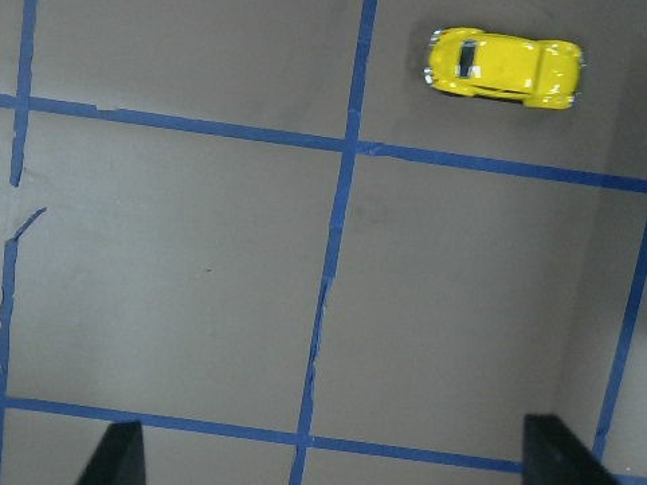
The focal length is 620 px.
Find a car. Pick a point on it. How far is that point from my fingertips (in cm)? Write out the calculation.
Where the fingertips would meet: at (330, 436), depth ≈ 16.0 cm
Car: at (473, 62), depth ≈ 44.4 cm
Ahead = object depth - fingertip depth = 44.4 - 16.0 = 28.4 cm
Right of the fingertips ≈ 12.1 cm
Down from the fingertips ≈ -16.0 cm
Straight-line distance = sqrt(ahead^2 + right^2 + down^2) = sqrt(28.4^2 + 12.1^2 + (-16.0)^2) = 34.8 cm
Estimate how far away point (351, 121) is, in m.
0.465
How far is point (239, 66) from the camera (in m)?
0.459
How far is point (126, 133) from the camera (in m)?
0.467
